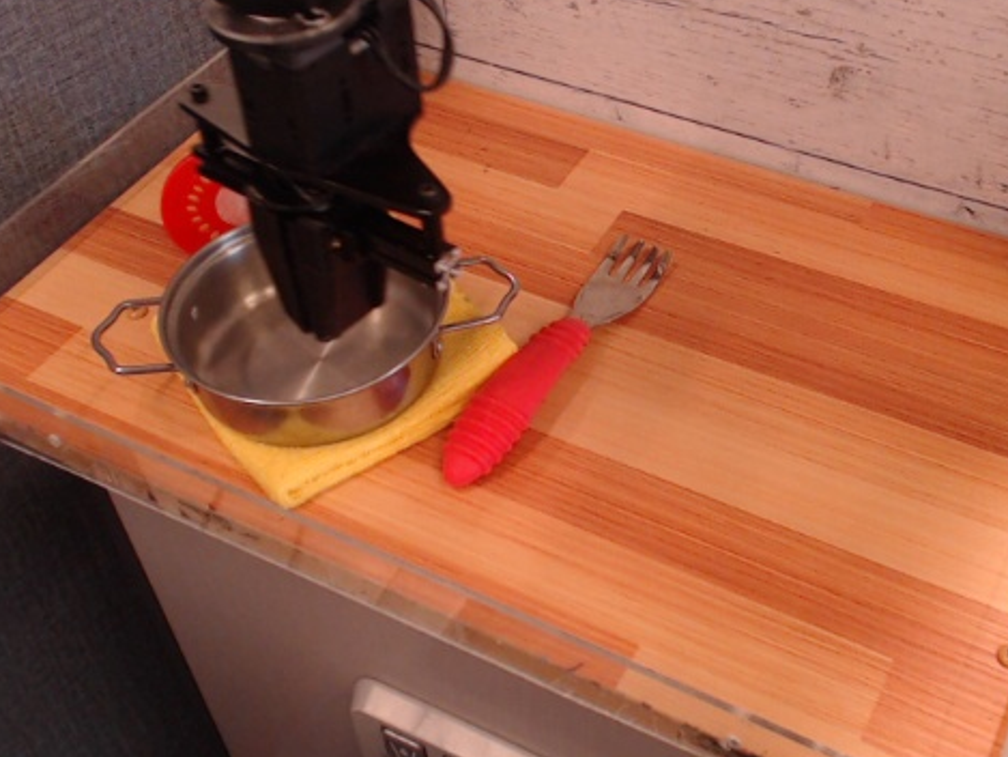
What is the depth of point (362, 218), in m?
0.380
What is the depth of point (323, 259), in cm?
38.1
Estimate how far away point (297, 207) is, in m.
0.391
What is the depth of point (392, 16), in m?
0.364
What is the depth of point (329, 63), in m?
0.351
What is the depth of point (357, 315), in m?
0.413
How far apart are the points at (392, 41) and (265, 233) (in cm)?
7.1
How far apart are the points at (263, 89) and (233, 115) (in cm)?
3.8
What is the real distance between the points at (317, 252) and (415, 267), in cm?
3.2
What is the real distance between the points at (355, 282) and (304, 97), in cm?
7.3
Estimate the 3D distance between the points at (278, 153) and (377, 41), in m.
0.042
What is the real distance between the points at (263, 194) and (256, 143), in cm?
1.8
